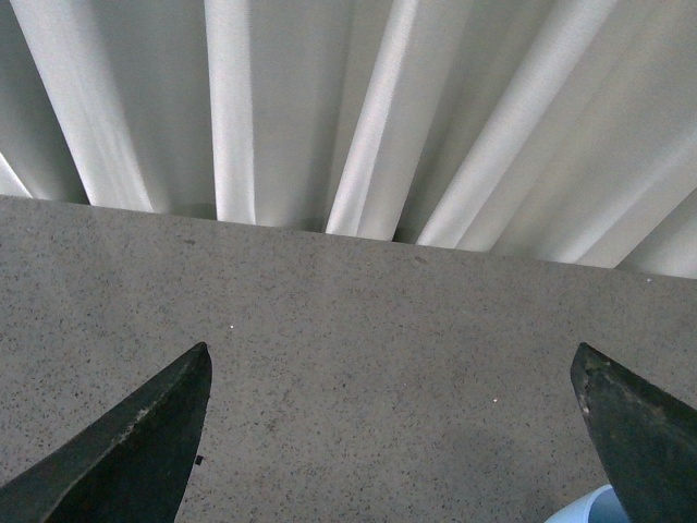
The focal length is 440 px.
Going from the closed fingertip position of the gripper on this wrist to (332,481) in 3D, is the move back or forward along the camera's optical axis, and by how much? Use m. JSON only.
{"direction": "forward", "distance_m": 0.260}

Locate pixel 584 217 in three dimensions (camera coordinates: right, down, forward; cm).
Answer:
(29.5, -6.3, 54.1)

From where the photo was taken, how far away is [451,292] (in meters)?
0.534

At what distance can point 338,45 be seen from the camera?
0.406 m

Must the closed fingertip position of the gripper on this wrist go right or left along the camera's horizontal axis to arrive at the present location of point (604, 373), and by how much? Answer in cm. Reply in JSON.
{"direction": "right", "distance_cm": 4.3}

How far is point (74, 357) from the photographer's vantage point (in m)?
0.394

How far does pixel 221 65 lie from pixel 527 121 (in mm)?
284

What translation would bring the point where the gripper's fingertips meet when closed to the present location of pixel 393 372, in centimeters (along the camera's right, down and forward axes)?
(3.7, 8.5, 34.1)

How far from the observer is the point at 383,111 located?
413mm

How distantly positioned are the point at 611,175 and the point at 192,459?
53.9 cm

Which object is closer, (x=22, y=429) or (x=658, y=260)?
(x=22, y=429)

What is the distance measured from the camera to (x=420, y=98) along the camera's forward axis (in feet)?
1.334

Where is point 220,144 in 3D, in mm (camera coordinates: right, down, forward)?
(-134, -129, 453)

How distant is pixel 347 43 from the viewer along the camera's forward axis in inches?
16.01

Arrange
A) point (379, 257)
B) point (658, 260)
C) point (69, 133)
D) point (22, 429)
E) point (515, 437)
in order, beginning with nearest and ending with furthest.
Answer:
point (22, 429)
point (515, 437)
point (69, 133)
point (379, 257)
point (658, 260)

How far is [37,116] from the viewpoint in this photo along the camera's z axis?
461 mm

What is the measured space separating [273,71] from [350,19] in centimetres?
8.3

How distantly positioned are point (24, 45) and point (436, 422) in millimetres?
532

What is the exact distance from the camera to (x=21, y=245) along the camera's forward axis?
47.1 centimetres

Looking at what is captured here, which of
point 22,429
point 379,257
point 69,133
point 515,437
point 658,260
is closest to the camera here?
point 22,429

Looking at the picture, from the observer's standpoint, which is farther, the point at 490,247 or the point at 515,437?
the point at 490,247

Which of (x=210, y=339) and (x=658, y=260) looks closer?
(x=210, y=339)

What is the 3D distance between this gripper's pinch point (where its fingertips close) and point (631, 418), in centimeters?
4.9

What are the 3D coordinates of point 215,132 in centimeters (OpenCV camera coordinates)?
(-13.6, -13.8, 44.3)

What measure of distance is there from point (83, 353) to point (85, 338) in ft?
0.056

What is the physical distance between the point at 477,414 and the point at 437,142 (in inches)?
11.32

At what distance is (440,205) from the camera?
523 millimetres
